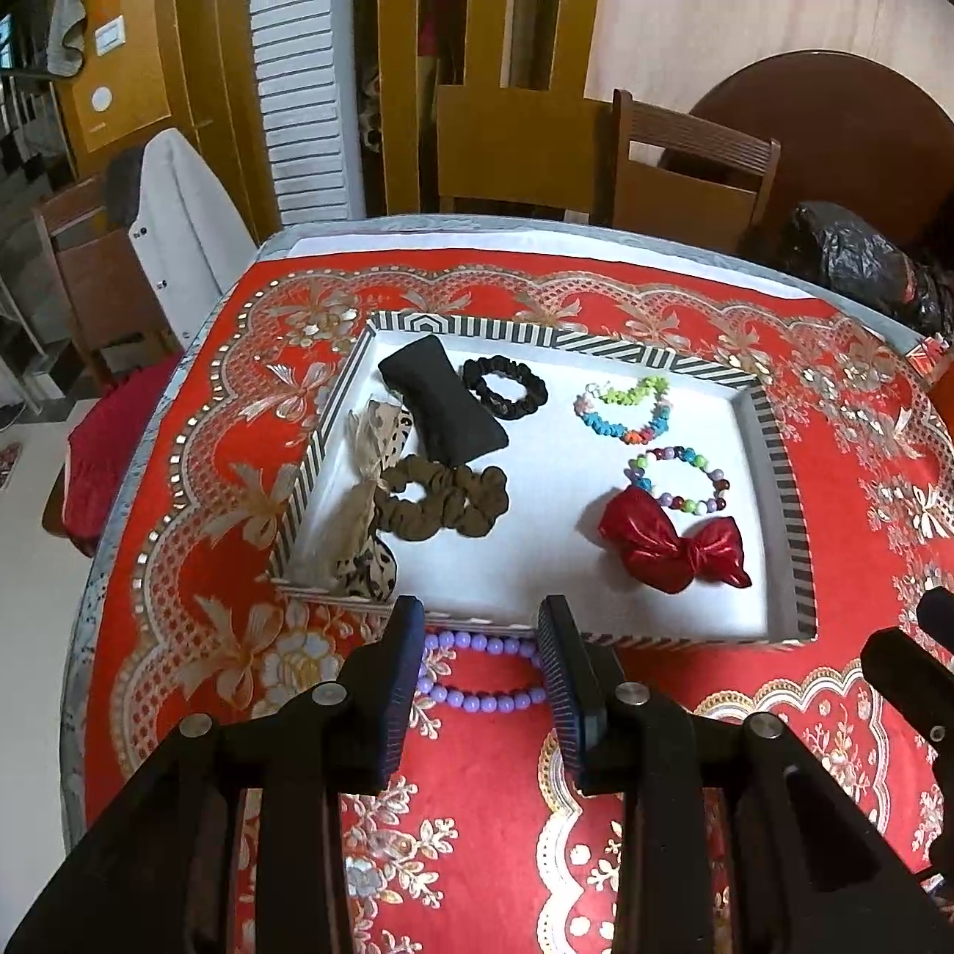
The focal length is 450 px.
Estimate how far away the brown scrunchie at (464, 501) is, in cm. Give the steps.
Physical size ≈ 7.9 cm
Opposite edges: (375, 492), (505, 511)
Size in the image = √((505 − 375)² + (511 − 492)²) = 131 px
Depth = focal length × physical size / size in the image = 450 × 7.9 / 131 = 27.1 cm
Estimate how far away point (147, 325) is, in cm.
71.3
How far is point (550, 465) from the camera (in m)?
0.308
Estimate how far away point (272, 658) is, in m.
0.232
